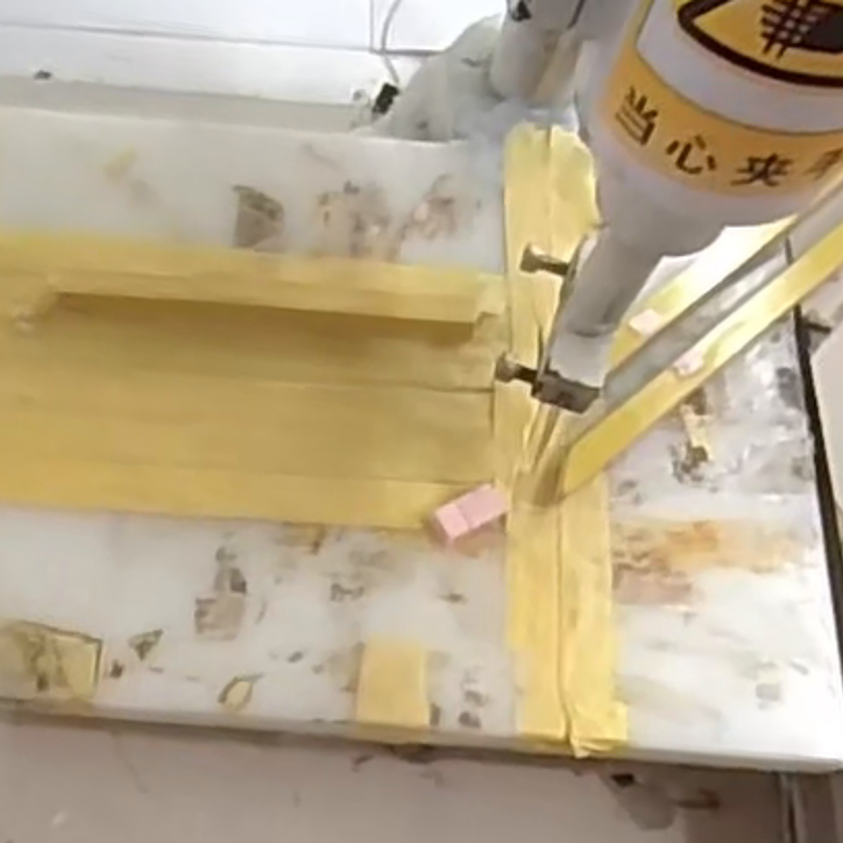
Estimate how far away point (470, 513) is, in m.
0.361
